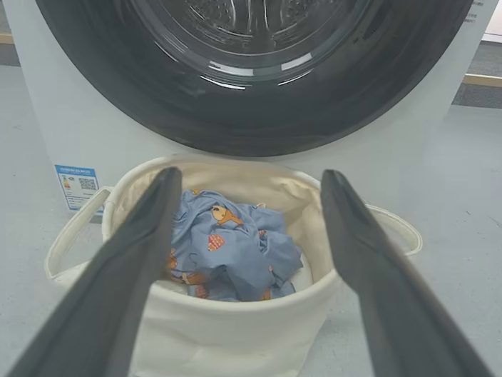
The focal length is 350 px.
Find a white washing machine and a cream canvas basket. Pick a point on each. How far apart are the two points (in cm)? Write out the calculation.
White washing machine: pixel (248, 24), depth ≈ 46.6 cm
Cream canvas basket: pixel (209, 342), depth ≈ 39.8 cm
Difference across the image ≈ 38.3 cm
Depth difference = 46.6 - 39.8 = 6.8 cm
Straight-line distance = sqrt(difference across the image^2 + depth difference^2) = sqrt(38.3^2 + 6.8^2) = 38.9 cm
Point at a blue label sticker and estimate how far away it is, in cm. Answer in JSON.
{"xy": [80, 185], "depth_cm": 61.6}
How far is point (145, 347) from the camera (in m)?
0.408
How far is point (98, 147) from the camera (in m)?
0.560
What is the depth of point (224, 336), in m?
0.385
